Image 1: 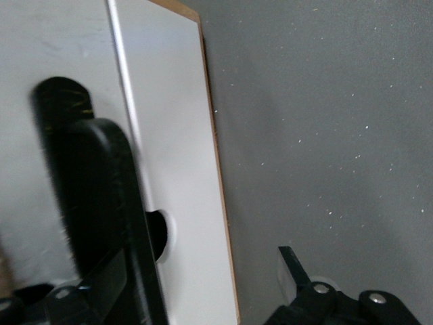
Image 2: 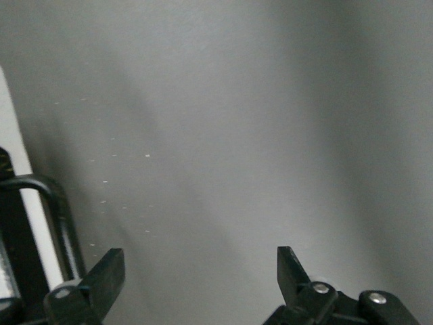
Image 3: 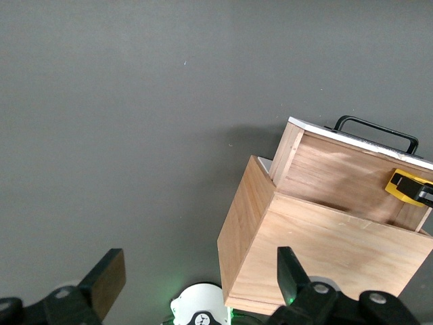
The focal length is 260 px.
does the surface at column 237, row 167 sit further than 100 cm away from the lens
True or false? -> false
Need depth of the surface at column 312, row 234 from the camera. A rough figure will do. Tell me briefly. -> I'd say 46 cm.
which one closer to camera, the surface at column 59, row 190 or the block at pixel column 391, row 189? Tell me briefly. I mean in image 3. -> The block at pixel column 391, row 189, it seems.
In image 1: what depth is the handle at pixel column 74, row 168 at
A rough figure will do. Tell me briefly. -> Roughly 12 cm from the viewpoint.
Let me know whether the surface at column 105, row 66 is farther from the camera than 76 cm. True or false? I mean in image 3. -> false
